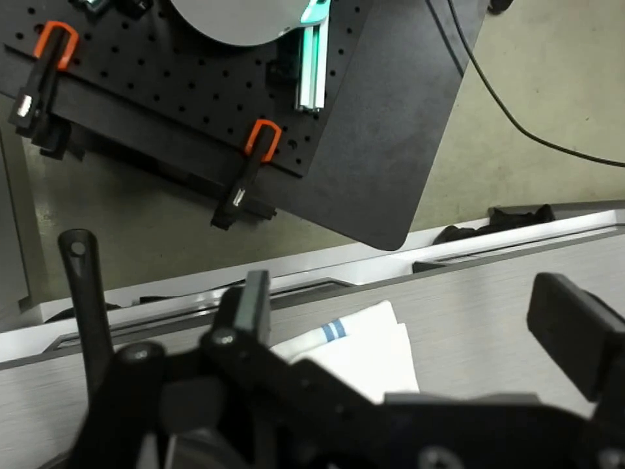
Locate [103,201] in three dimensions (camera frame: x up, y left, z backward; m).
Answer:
(0.095, 0.604, -1.381)

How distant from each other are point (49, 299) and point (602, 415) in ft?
4.88

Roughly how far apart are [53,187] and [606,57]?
2.00 metres

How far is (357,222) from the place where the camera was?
0.54 m

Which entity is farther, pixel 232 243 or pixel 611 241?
pixel 232 243

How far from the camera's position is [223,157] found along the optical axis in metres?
0.50

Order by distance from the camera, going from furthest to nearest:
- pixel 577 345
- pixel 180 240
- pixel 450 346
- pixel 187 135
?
pixel 180 240 → pixel 450 346 → pixel 187 135 → pixel 577 345

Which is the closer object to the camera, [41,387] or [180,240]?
[41,387]

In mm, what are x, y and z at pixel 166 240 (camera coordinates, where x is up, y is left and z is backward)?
(-17, 435, -1426)

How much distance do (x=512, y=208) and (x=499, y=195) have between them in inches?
4.37

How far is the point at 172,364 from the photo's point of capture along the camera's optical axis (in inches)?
4.22

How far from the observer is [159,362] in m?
0.10

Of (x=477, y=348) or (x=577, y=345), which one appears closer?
(x=577, y=345)

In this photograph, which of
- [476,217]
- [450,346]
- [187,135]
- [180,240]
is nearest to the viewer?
[187,135]

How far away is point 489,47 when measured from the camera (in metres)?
1.71

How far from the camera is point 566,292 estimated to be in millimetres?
144

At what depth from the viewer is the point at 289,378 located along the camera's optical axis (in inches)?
3.64

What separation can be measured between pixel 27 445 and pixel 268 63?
0.47 metres

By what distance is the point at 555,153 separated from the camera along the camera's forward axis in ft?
5.84

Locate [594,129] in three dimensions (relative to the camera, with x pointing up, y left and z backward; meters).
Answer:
(0.397, -1.070, -1.825)

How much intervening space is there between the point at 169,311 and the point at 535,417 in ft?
2.66

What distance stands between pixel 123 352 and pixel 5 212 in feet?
4.13

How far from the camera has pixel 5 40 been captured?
17.26 inches
